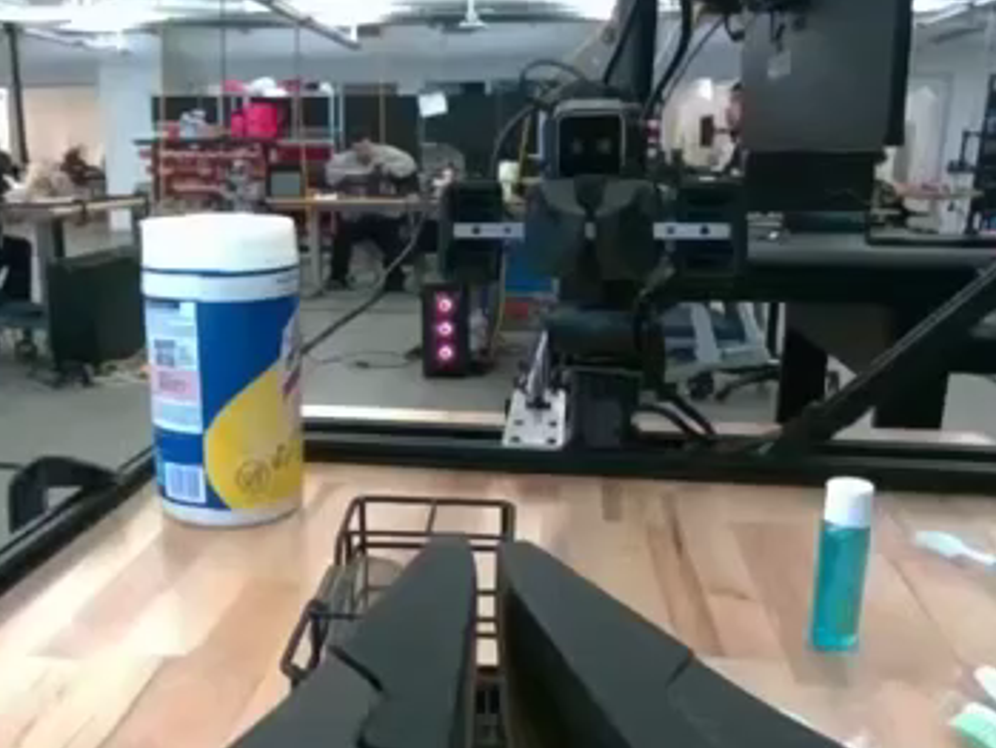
Input: From the tips of the fingers, how far forward along the approach axis is the small blue toothpaste tube in cm?
Output: 25.8 cm.
Input: Looking at this frame, should the TCP go left to align with the small blue toothpaste tube?
Output: No.
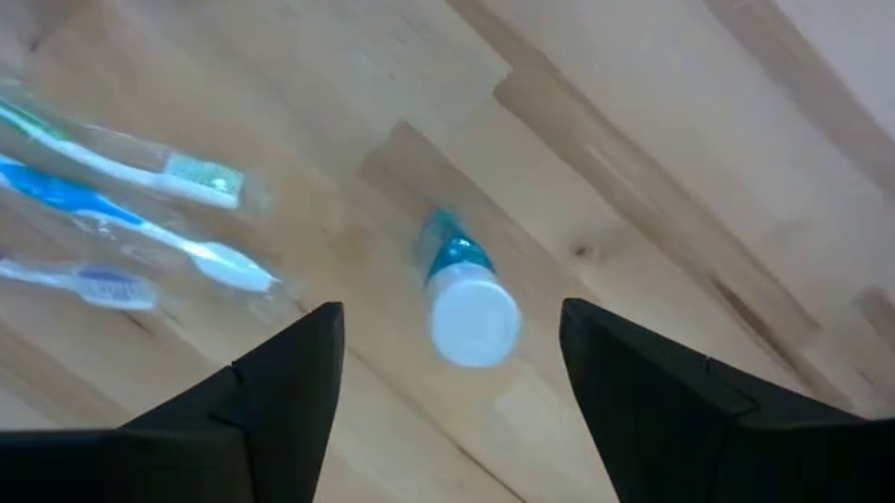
Input: From the tips of the fingers, how far forward along the approach axis is the plastic-wrapped toothbrush at (111, 289) in cm?
Output: 8.4 cm.
Input: Looking at this frame, should the TCP go left to align with the plastic-wrapped toothbrush at (111, 289)?
Output: Yes.
